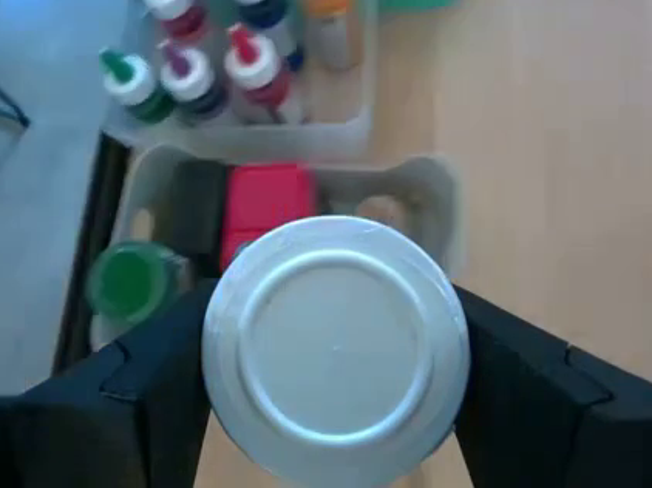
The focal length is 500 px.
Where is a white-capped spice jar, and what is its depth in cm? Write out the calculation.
Pixel: (336, 349)
Edges: (203, 352), (468, 352)
Apparent span = 468 − 203 = 265 px
Actual span ≈ 4.5 cm
Distance = focal length × actual span ÷ apparent span = 500 × 4.5 ÷ 265 = 8.5 cm
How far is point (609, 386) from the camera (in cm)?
6.2
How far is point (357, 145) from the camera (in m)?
0.34
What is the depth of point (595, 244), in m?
0.30
